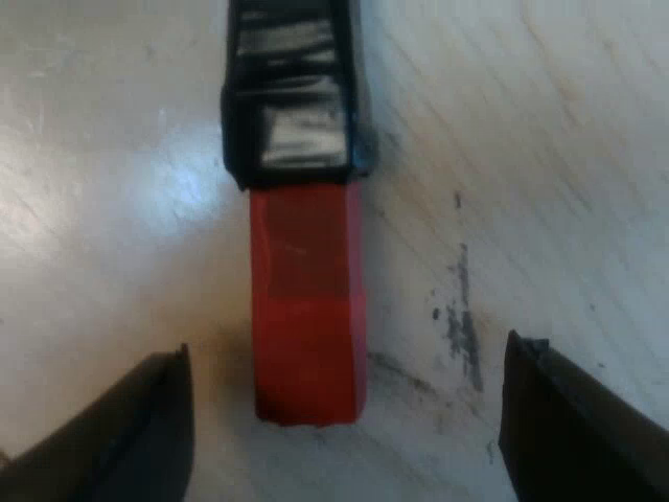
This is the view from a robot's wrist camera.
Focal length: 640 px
Depth of the spot at (435, 389) from the viewer? Report lengths in cm. Format: JSON -> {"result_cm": 15.3}
Find the distance between the spot at (113, 20) and the camera. Report lengths in cm. Format: JSON -> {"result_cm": 13.3}
Is the spot at (130, 26) less than 7.2 cm from the camera? Format: JSON -> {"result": false}
What's the range from the camera to the spot at (652, 214)? Report lengths in cm. Format: JSON -> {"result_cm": 15.6}
